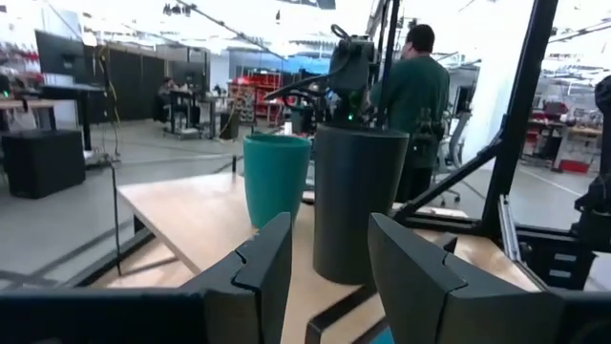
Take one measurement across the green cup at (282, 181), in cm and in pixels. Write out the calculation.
Physical span: about 6.7 cm
Edges: (244, 181), (305, 181)
Span in pixels = 305 - 244 = 61 px
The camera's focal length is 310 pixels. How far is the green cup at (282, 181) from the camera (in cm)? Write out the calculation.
Distance = focal length * physical span / span in pixels = 310 * 6.7 / 61 = 34.0 cm
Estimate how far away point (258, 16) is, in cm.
525.5
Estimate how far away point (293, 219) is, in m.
0.367
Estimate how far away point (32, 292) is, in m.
0.034
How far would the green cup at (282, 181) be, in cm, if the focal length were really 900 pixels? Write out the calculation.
Distance = focal length * physical span / span in pixels = 900 * 6.7 / 61 = 98.9 cm
